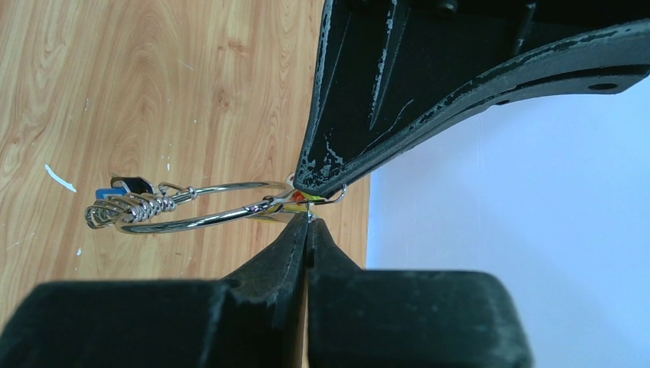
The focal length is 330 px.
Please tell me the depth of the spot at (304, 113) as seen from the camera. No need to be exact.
about 60 centimeters
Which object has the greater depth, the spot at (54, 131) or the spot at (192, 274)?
the spot at (192, 274)
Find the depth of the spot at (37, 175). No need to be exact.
about 29 centimeters
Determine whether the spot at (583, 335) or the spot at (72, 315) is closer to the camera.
the spot at (72, 315)
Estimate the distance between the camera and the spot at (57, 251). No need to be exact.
about 30 centimeters
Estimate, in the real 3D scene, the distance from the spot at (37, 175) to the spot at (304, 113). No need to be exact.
about 40 centimeters
